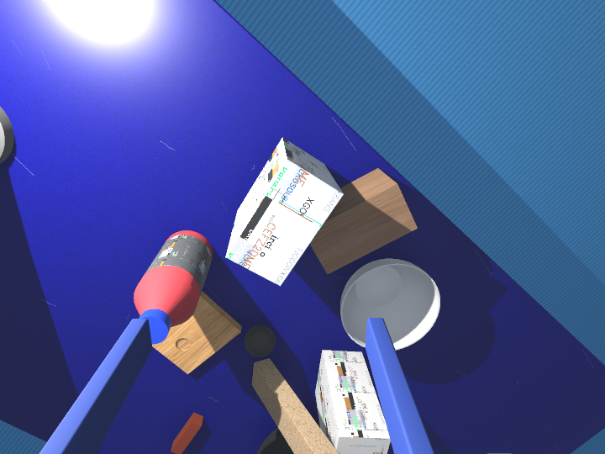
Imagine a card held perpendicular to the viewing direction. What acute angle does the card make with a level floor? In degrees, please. 21 degrees
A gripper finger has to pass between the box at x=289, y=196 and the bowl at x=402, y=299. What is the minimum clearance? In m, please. 0.097m
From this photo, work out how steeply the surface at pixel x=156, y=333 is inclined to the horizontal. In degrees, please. 0 degrees
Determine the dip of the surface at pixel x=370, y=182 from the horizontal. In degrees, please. 90 degrees
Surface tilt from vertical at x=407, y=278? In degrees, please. 41 degrees
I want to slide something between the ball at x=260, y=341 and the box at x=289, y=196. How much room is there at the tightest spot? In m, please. 0.134m
